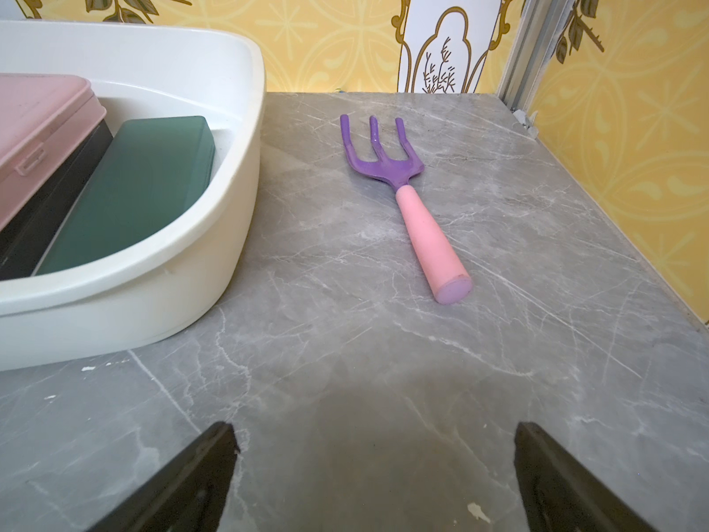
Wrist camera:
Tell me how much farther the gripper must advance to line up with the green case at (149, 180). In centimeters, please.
Approx. 16cm
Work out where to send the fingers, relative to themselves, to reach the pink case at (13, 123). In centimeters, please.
24cm to the left, 8cm up, 15cm forward
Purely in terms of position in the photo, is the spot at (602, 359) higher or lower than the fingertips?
Higher
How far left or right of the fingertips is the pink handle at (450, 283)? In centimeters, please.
5cm to the right
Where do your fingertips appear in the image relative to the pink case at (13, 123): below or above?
Below
